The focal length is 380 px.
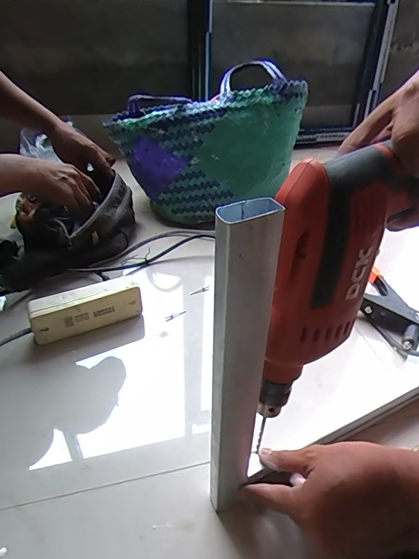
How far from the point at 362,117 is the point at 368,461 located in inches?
44.57

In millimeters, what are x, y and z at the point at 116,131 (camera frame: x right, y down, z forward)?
(-205, -325, 828)

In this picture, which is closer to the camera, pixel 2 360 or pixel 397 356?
pixel 2 360

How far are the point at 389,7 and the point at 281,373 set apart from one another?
118.1 centimetres

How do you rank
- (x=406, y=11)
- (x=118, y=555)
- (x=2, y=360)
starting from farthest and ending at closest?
(x=406, y=11) > (x=2, y=360) > (x=118, y=555)

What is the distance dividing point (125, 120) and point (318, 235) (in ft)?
2.317

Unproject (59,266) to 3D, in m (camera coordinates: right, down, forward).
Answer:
(-0.259, -0.023, 0.648)

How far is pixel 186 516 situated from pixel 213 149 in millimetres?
668

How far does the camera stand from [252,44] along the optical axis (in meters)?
1.208

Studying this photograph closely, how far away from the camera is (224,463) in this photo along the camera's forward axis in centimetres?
32.6

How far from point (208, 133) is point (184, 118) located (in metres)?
0.060

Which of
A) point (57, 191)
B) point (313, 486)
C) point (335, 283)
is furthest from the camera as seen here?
point (57, 191)

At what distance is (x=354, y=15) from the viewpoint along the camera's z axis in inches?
49.25

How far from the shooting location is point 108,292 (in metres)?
0.564

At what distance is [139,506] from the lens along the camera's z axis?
1.240 feet

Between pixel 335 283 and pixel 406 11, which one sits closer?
pixel 335 283

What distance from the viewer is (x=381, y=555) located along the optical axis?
337 mm

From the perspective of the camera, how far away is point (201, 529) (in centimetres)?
36.1

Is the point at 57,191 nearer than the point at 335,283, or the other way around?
the point at 335,283

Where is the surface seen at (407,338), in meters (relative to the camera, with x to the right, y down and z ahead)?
(0.286, 0.085, 0.543)

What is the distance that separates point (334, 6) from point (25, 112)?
108.5 centimetres

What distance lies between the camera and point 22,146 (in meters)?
1.054

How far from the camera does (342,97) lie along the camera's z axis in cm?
130.3
